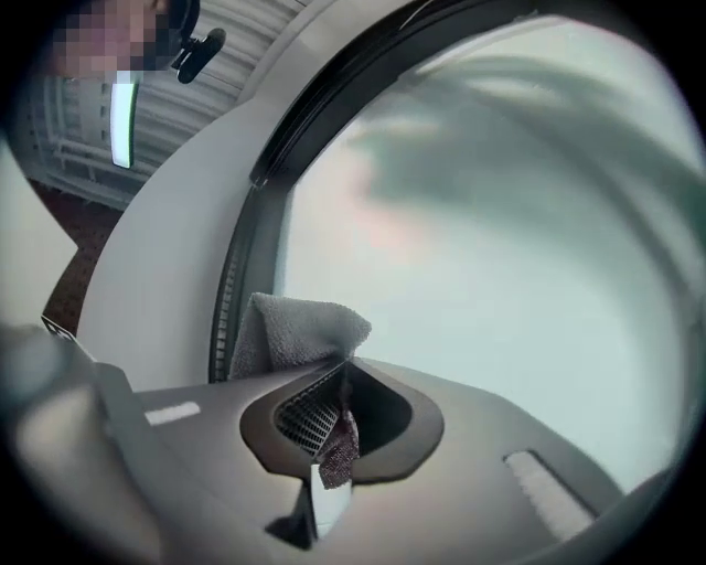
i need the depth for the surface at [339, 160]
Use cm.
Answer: ~24.6 centimetres
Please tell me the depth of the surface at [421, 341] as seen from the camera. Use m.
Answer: ~0.095 metres
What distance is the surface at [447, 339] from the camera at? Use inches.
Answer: ~3.3 inches
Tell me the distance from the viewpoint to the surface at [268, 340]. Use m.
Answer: ~0.097 metres
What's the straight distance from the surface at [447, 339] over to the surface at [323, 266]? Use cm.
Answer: ~14.9 centimetres
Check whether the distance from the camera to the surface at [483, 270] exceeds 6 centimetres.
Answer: Yes
